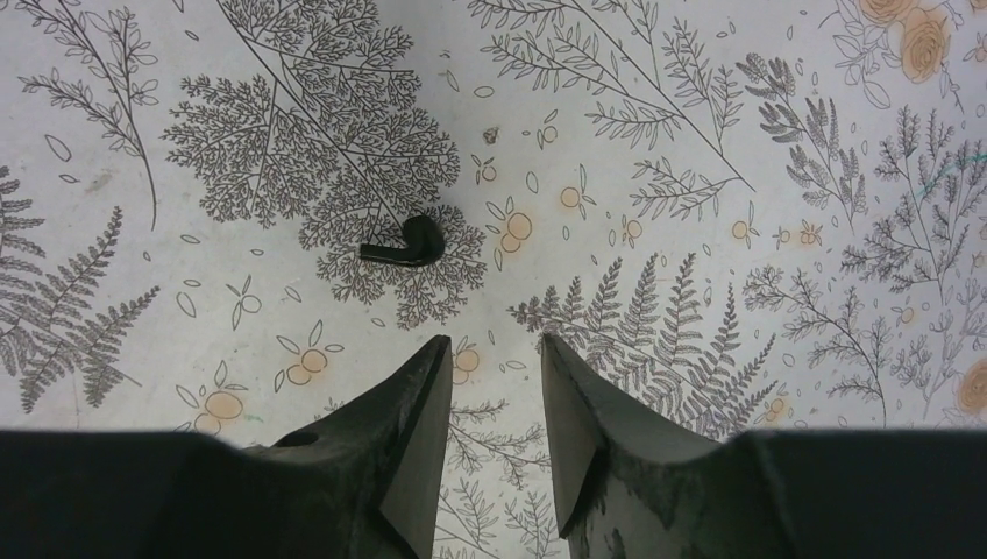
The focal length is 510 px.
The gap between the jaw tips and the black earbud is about 2.3 inches.
